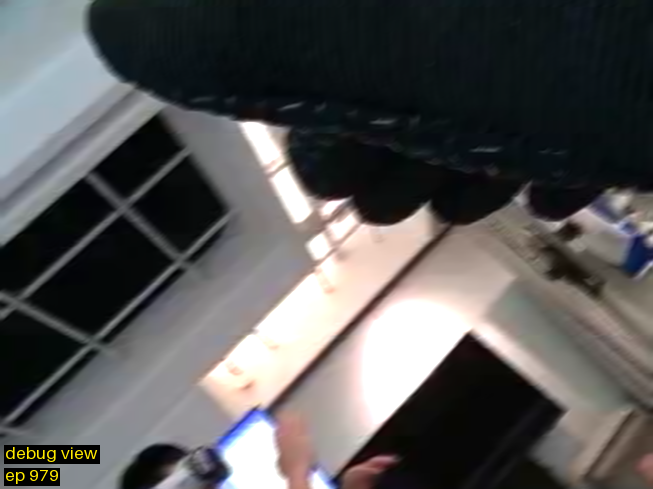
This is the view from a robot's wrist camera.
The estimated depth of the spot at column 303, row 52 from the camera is 7.4 centimeters.
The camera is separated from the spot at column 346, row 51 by 7.1 centimeters.
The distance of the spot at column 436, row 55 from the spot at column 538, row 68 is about 1.1 centimeters.
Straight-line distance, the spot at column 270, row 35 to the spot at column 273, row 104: 0.9 centimeters.
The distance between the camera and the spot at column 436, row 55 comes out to 6.6 centimeters.
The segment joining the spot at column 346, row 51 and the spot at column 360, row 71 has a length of 0.3 centimeters.
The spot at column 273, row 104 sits 8.1 centimeters from the camera.
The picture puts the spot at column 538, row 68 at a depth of 6.1 centimeters.
